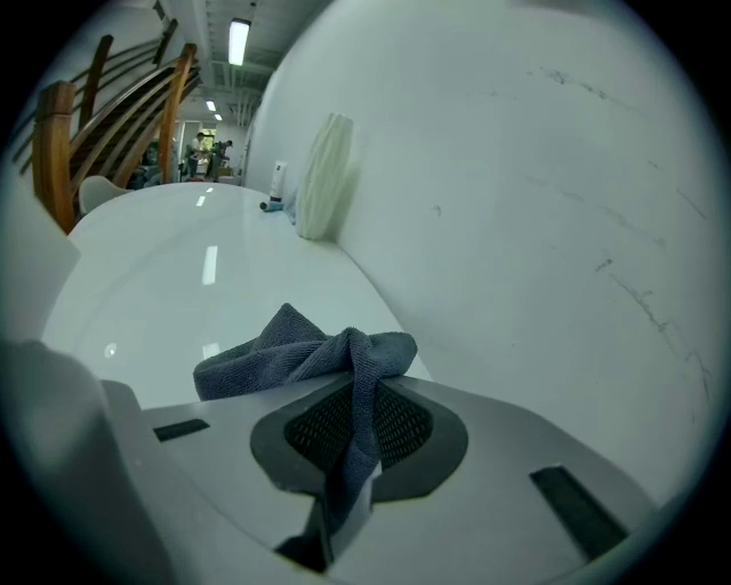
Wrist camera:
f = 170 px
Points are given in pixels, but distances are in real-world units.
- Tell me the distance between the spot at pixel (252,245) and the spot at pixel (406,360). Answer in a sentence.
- The distance of the spot at pixel (252,245) from the spot at pixel (406,360) is about 257 mm.
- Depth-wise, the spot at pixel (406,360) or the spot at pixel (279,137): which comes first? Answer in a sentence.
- Of the spot at pixel (406,360) and the spot at pixel (279,137), the camera is closer to the spot at pixel (406,360).
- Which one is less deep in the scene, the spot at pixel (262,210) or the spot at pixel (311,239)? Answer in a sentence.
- Between the spot at pixel (262,210) and the spot at pixel (311,239), the one that comes first in depth is the spot at pixel (311,239).
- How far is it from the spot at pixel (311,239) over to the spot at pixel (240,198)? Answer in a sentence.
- The spot at pixel (240,198) lies at a distance from the spot at pixel (311,239) of about 314 mm.
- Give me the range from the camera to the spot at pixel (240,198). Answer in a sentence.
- The spot at pixel (240,198) is at a depth of 390 mm.
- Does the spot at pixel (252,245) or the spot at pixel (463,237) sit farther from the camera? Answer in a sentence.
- Comparing how far the spot at pixel (252,245) and the spot at pixel (463,237) are from the camera, the farther is the spot at pixel (252,245).
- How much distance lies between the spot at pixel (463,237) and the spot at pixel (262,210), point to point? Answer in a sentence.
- Taking depth into account, the spot at pixel (463,237) and the spot at pixel (262,210) are 415 mm apart.
